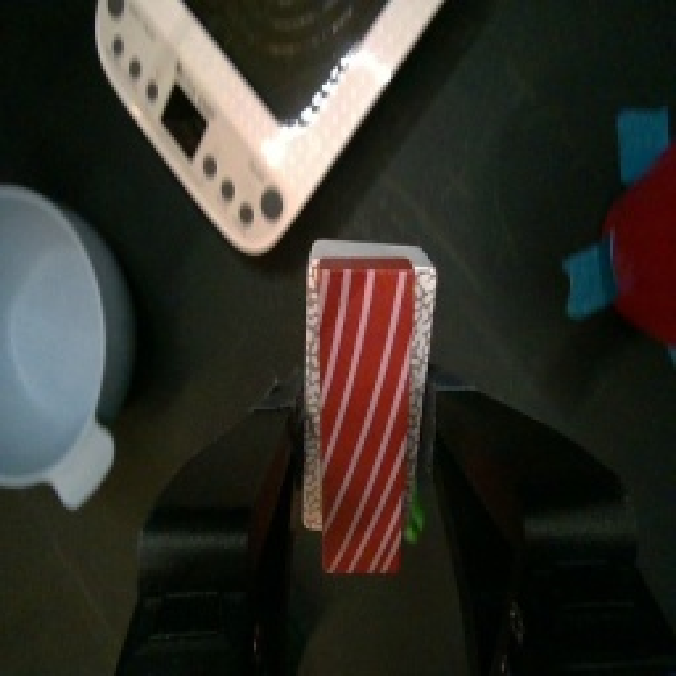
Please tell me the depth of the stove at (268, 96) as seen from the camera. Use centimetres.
21.7 cm.
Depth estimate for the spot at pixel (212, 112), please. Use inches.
8.8 in.
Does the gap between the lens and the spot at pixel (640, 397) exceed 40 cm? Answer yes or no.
No.
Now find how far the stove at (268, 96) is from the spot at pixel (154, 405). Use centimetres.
15.7 cm.
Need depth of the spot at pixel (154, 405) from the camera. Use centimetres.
26.2 cm.
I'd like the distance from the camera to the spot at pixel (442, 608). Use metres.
0.235 m.
